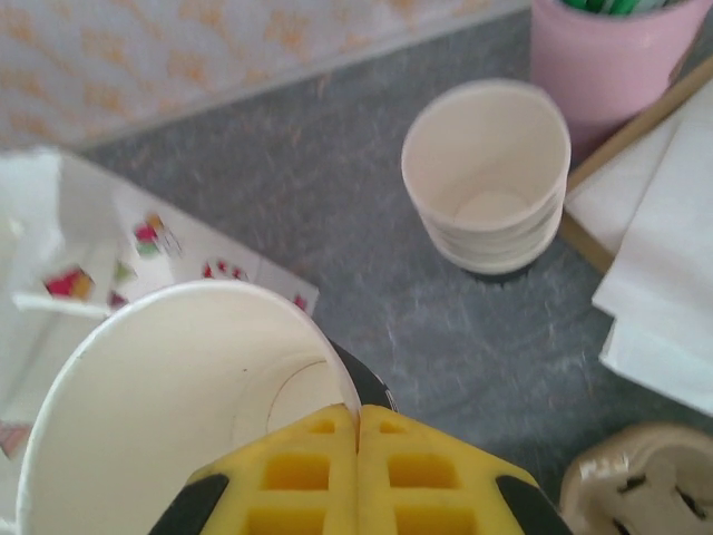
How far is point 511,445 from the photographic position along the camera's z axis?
0.341m

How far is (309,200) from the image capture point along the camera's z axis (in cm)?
47.6

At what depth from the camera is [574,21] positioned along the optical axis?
0.264 meters

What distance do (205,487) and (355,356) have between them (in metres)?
0.350

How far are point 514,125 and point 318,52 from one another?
393 millimetres

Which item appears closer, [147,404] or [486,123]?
[147,404]

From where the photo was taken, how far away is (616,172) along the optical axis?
1.169 ft

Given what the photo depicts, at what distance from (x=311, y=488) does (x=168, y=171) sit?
56.9 cm

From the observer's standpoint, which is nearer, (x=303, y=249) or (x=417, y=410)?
(x=417, y=410)

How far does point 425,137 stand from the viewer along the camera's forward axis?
0.815 ft

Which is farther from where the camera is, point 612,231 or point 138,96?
point 138,96

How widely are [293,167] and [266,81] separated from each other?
0.154 metres

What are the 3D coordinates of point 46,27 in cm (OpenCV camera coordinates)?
(-36.2, -27.2, 49.6)

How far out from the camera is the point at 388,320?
406 mm

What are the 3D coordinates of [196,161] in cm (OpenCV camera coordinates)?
(-20.9, -13.1, 55.1)

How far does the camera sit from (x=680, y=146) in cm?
34.5

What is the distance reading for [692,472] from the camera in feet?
0.898

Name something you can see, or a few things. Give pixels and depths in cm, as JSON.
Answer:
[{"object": "lidless cup", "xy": [145, 378], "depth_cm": 12.5}]
